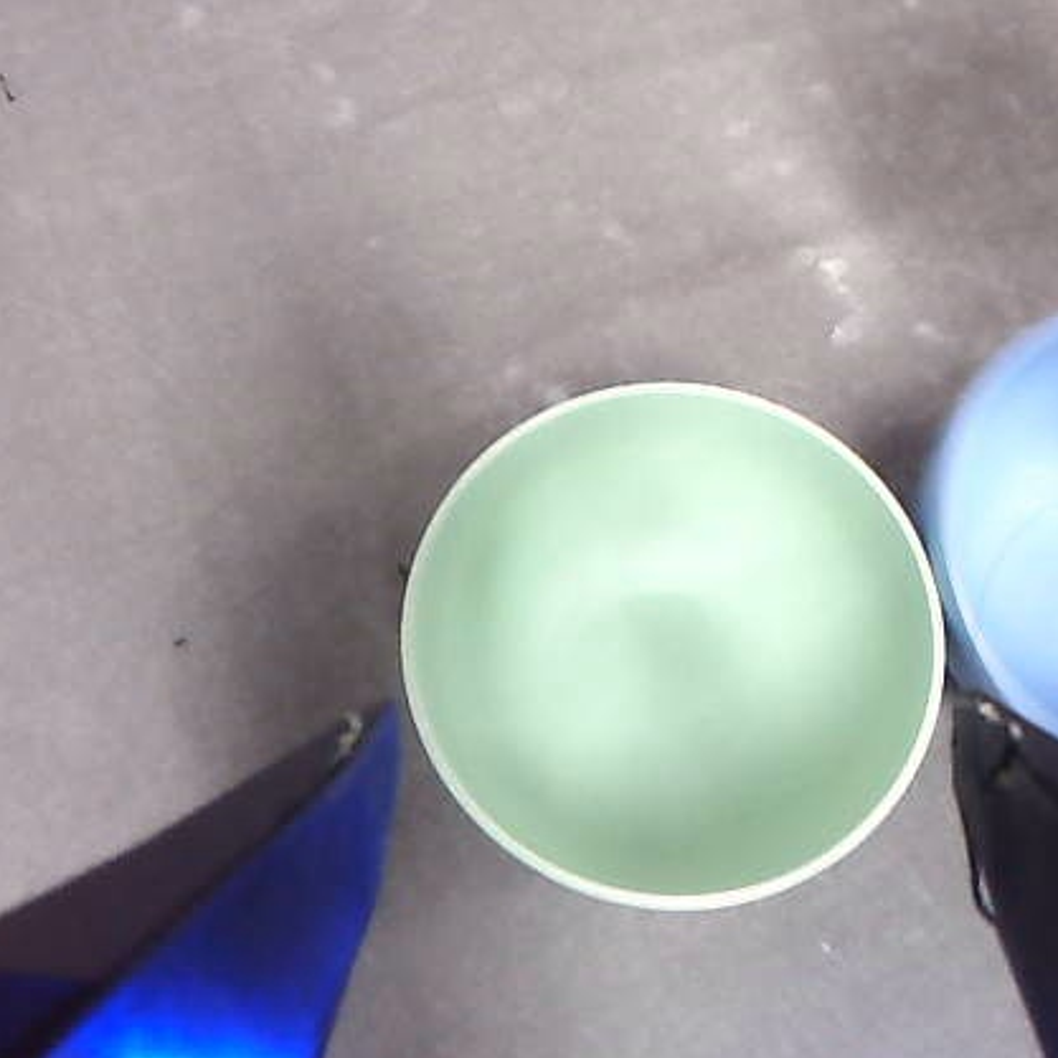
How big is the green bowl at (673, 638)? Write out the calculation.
Real size ≈ 15.0 cm
Opposite edges: (399, 648), (945, 648)
Size in pixels = 945 - 399 = 546 px
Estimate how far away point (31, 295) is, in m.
0.435
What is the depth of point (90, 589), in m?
0.391
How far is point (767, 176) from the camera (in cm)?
48.5
